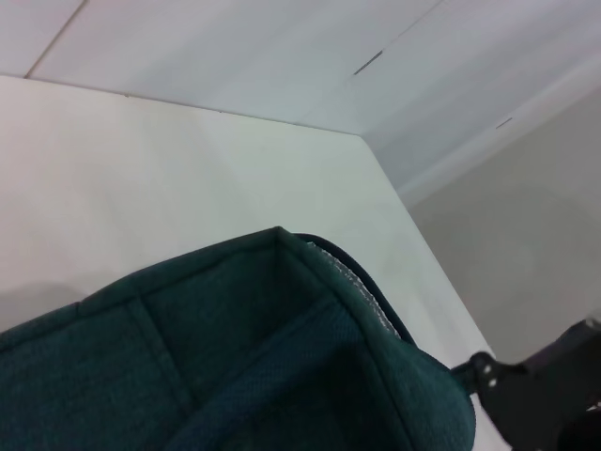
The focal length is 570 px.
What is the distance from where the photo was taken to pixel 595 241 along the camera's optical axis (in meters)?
1.46

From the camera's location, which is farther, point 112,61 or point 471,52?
point 471,52

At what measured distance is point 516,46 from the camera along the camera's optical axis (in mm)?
854

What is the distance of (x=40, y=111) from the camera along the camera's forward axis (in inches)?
16.75

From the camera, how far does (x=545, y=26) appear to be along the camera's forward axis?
2.730 ft

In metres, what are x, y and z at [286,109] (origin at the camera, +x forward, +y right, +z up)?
(0.688, -0.009, 0.143)

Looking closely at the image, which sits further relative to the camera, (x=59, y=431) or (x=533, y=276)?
(x=533, y=276)

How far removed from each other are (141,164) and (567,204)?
129.0cm

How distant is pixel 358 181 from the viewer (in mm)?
809

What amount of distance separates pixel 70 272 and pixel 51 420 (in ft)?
0.37

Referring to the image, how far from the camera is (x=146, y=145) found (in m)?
0.50

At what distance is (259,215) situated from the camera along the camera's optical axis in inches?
22.67

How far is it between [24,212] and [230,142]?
26.9 cm

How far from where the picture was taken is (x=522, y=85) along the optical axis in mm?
1066

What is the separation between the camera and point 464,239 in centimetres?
158.9

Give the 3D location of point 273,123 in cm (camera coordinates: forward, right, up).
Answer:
(70.0, -2.5, 12.9)

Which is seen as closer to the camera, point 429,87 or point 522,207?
point 429,87

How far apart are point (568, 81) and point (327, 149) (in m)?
0.69

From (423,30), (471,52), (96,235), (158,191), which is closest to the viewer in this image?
(96,235)

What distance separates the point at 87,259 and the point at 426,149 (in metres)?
0.90

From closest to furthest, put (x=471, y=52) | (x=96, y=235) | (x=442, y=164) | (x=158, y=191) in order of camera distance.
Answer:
(x=96, y=235)
(x=158, y=191)
(x=471, y=52)
(x=442, y=164)

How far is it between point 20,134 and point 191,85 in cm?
18.4

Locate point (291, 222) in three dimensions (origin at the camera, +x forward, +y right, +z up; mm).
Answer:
(617, -3, 7)
